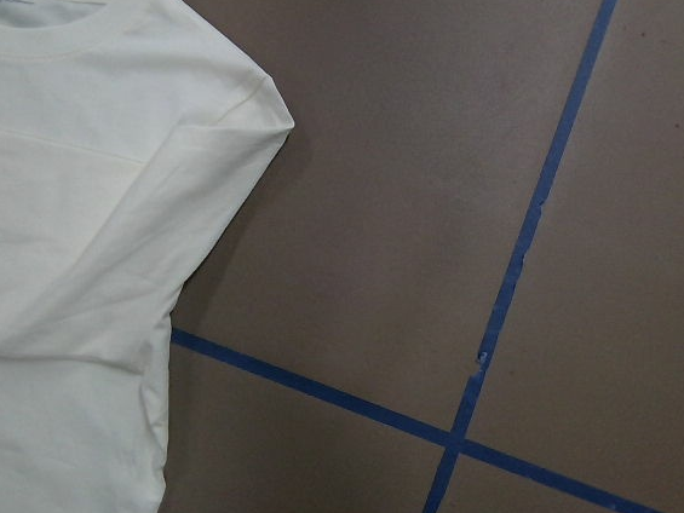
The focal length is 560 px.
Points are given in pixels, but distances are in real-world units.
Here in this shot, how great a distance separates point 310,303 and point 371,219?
72 mm

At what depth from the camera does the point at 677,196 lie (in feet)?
1.290

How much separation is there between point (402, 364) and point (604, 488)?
6.10 inches

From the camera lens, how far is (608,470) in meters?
0.370

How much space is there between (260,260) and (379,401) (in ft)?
0.412

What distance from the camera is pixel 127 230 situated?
0.387 meters

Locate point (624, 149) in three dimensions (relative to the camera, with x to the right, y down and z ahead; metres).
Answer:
(0.201, -0.076, 0.398)

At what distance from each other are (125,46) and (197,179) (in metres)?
0.117

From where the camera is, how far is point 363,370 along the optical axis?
380 mm

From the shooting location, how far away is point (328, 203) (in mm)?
395

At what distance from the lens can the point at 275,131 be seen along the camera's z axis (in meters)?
0.392

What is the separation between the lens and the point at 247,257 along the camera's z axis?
0.391 m

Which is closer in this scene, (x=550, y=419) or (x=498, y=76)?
(x=550, y=419)

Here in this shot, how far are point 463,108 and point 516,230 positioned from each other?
0.096 m

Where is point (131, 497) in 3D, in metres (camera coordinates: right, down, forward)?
(-0.137, 0.158, 0.366)

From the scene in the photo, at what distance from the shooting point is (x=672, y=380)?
37.7cm

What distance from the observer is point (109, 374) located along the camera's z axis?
375mm

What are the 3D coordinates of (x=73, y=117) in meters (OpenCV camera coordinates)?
(-0.193, -0.099, 0.402)

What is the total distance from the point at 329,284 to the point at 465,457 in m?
0.146

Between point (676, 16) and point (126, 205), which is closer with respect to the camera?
point (126, 205)
